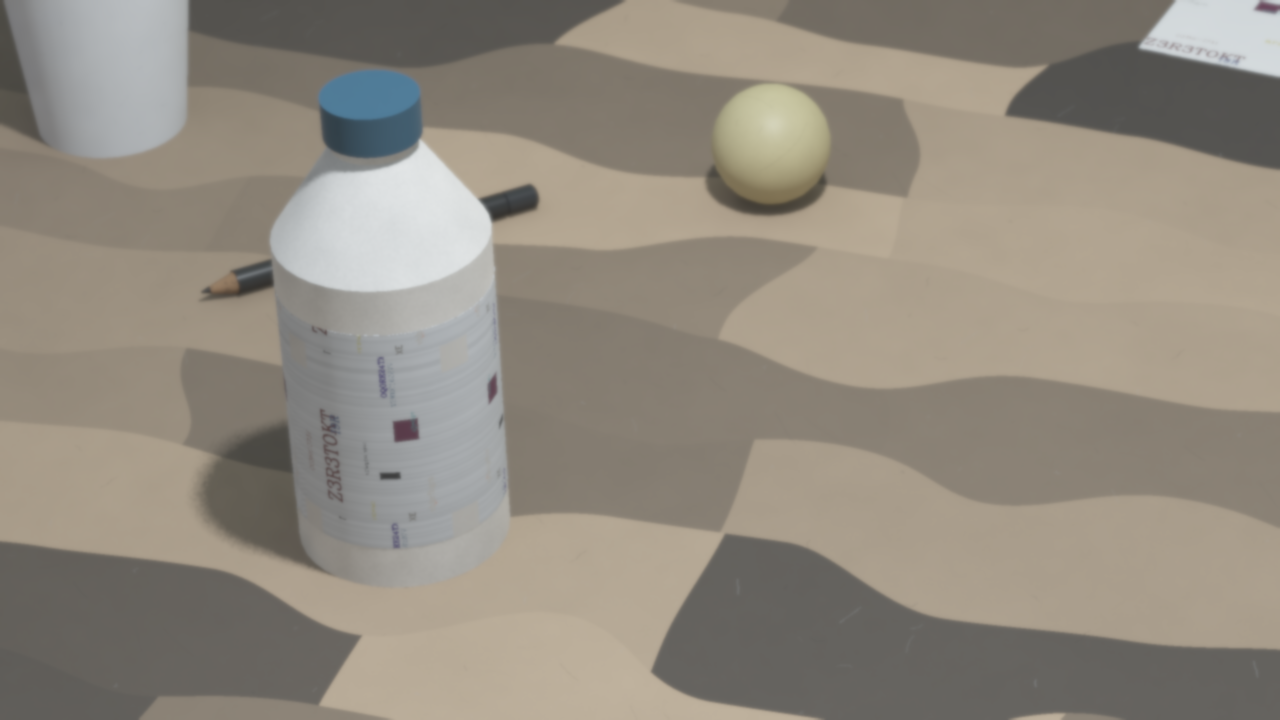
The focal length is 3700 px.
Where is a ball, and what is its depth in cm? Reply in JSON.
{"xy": [771, 143], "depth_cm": 130.4}
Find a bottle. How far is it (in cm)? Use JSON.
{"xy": [390, 348], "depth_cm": 109.8}
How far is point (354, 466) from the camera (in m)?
1.12
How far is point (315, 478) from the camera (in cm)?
113.6
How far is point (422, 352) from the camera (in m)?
1.10
